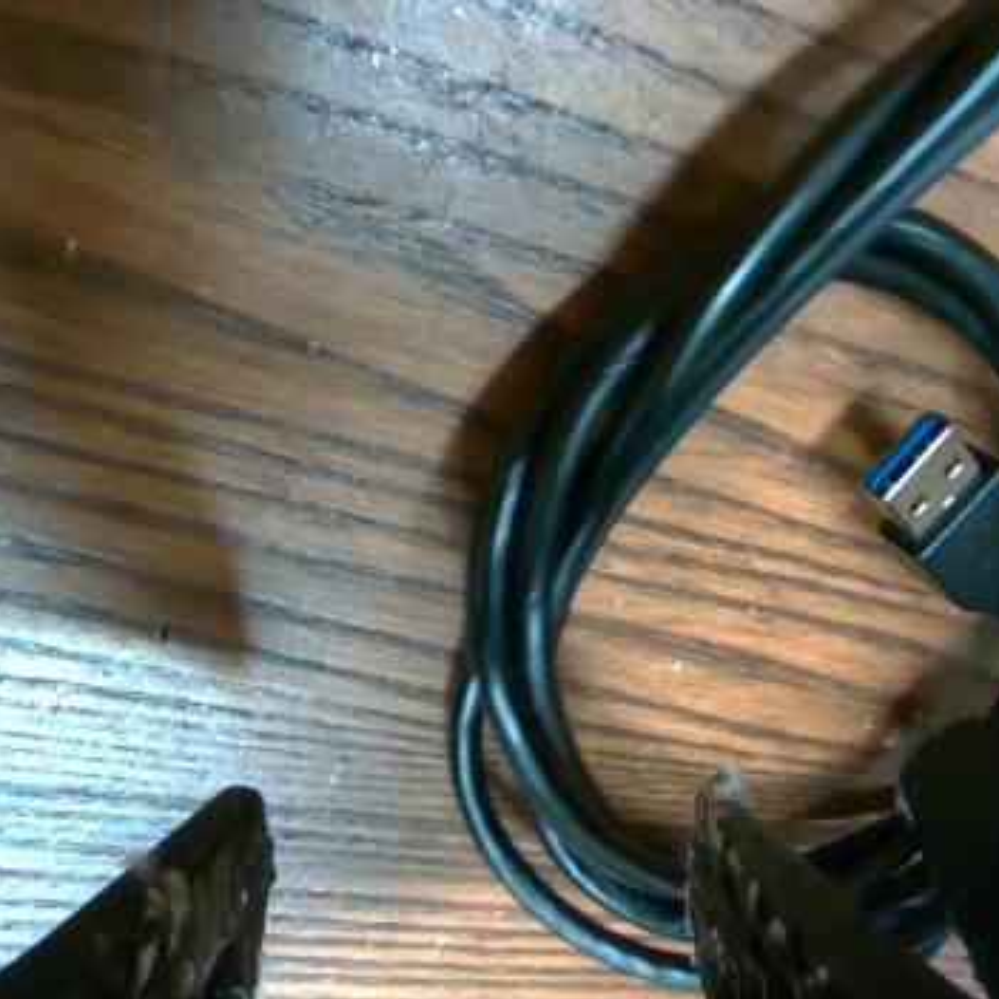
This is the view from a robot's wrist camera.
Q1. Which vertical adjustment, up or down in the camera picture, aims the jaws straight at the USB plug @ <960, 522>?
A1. up

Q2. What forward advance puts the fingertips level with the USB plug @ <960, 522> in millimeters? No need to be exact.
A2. 32

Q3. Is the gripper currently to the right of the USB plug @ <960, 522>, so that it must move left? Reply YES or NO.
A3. NO

